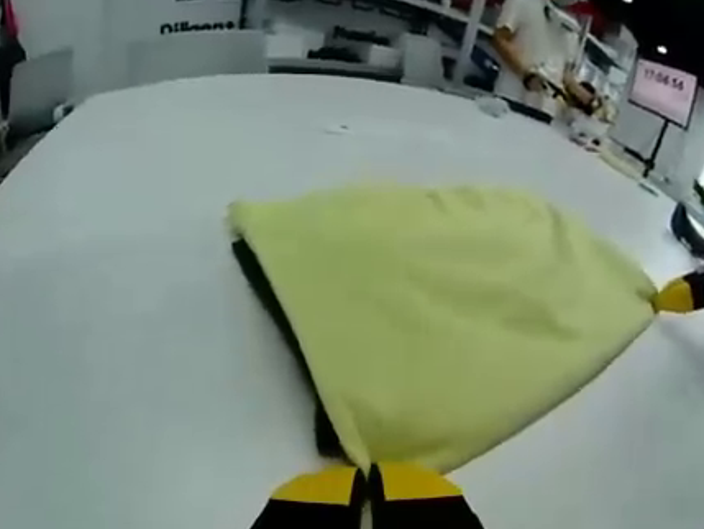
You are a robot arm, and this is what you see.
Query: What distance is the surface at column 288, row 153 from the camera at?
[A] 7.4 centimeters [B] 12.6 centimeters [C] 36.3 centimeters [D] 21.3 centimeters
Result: [C] 36.3 centimeters
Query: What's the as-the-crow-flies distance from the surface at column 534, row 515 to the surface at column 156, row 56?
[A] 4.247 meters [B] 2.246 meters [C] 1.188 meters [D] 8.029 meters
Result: [C] 1.188 meters
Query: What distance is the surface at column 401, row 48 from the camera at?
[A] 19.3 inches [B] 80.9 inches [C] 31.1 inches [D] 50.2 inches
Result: [B] 80.9 inches
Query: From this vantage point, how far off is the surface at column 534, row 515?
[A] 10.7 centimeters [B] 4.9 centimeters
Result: [A] 10.7 centimeters
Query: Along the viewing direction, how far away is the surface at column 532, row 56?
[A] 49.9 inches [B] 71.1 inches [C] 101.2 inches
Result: [A] 49.9 inches
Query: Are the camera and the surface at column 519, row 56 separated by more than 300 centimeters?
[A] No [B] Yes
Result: [A] No
